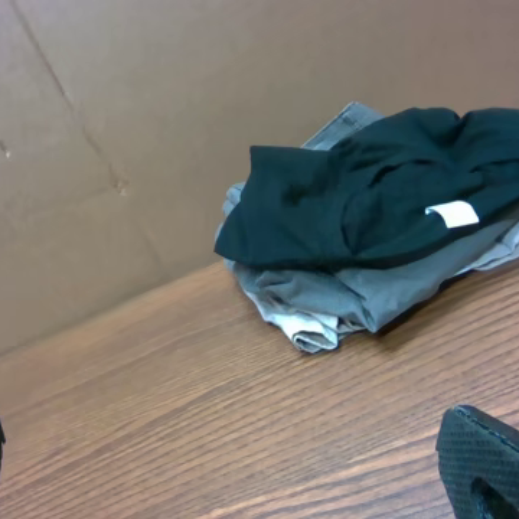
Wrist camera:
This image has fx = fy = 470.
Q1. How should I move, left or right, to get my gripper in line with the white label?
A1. right

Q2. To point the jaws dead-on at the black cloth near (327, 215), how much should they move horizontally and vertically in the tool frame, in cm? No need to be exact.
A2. right by 9 and down by 6

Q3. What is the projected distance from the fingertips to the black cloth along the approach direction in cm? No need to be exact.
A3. 29

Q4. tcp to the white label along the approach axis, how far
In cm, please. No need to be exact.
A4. 27

